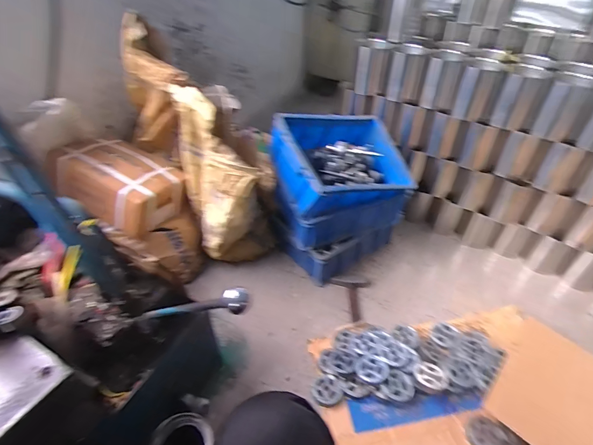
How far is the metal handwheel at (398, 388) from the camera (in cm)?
92.0
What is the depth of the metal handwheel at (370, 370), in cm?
93.8
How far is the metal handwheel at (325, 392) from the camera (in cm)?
94.8
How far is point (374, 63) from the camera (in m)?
1.281
